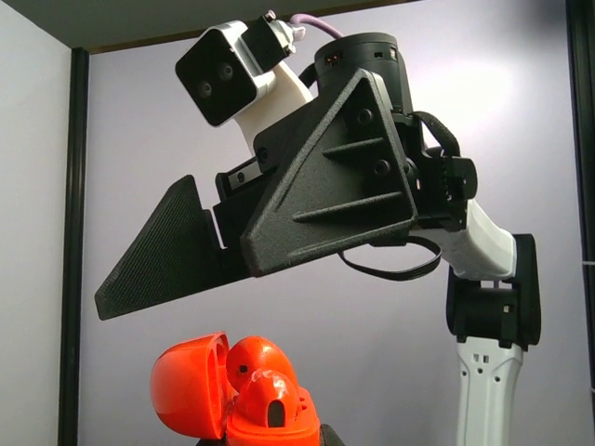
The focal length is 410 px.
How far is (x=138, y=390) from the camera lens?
84.4 centimetres

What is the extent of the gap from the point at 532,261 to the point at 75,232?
0.871 metres

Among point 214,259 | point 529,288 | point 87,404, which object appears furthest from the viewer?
point 87,404

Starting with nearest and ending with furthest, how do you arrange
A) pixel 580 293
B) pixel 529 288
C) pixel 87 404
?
1. pixel 529 288
2. pixel 580 293
3. pixel 87 404

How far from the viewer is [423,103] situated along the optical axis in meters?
0.774

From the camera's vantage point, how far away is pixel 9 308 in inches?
28.86

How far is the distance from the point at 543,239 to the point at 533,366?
0.709 ft

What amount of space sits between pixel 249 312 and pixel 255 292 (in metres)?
0.043

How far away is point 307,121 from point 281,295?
67.7 cm

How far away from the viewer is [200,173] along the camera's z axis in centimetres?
85.2

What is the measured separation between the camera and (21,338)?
756mm

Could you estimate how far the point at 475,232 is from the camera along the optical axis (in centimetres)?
38.3

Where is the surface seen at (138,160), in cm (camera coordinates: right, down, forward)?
(-35.6, -14.1, 88.6)

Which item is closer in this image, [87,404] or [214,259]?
[214,259]

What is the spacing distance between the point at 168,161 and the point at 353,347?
0.545 meters

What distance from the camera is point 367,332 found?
764 millimetres

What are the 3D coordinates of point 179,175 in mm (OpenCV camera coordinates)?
(-256, -104, 862)

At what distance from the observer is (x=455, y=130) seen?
0.759m

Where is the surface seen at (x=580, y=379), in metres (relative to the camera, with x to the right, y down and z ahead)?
(0.463, 0.257, 0.686)

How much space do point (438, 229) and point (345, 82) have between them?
0.230m

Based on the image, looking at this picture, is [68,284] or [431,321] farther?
[68,284]

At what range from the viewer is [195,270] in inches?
8.34

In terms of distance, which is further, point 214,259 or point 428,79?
point 428,79
